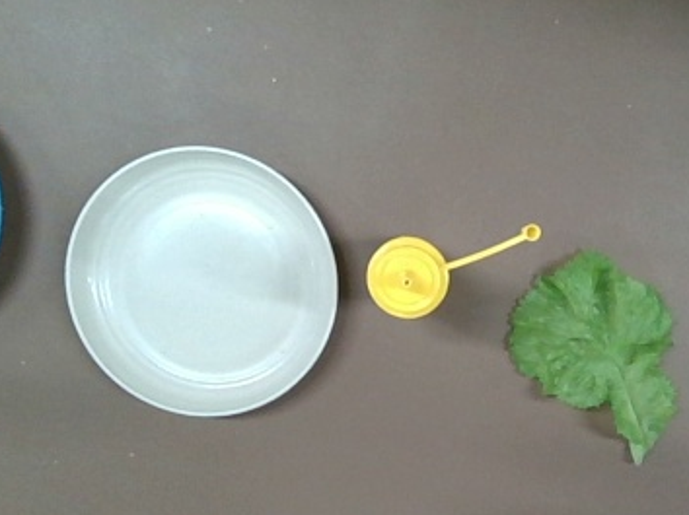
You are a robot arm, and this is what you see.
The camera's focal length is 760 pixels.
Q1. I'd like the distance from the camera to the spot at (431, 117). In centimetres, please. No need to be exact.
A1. 58

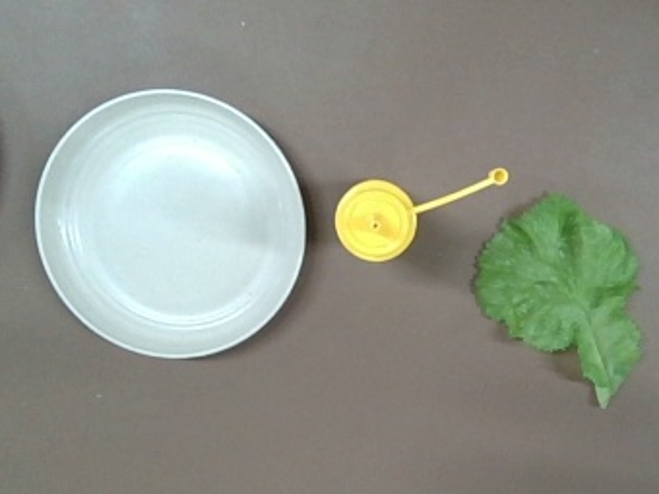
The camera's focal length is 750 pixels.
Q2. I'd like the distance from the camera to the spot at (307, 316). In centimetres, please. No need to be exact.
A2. 60

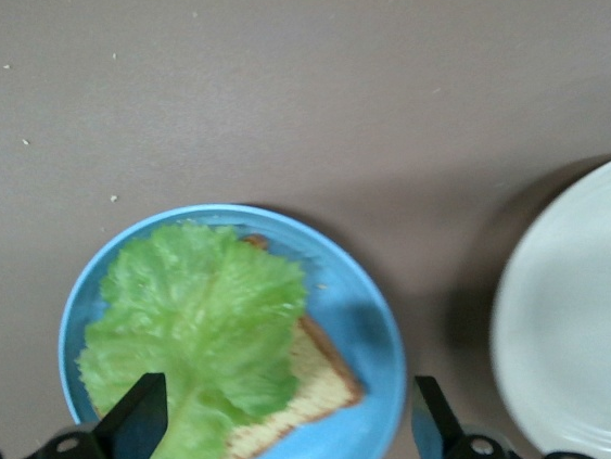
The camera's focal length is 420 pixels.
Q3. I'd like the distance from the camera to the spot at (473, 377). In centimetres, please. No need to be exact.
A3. 25

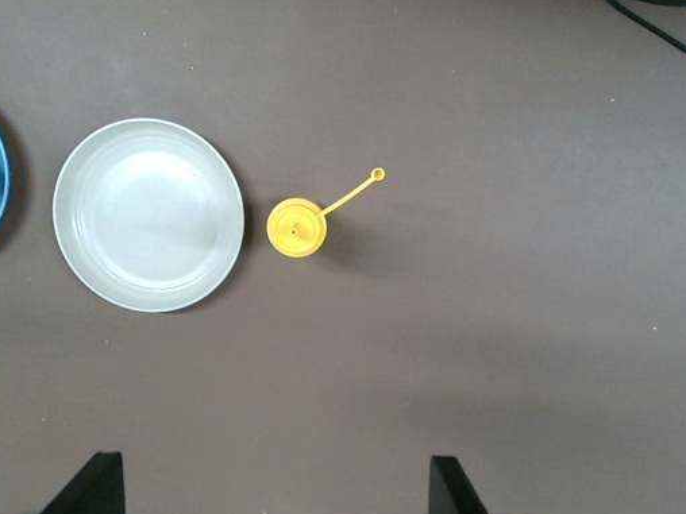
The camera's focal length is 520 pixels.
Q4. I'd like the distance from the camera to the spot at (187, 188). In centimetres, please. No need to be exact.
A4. 54

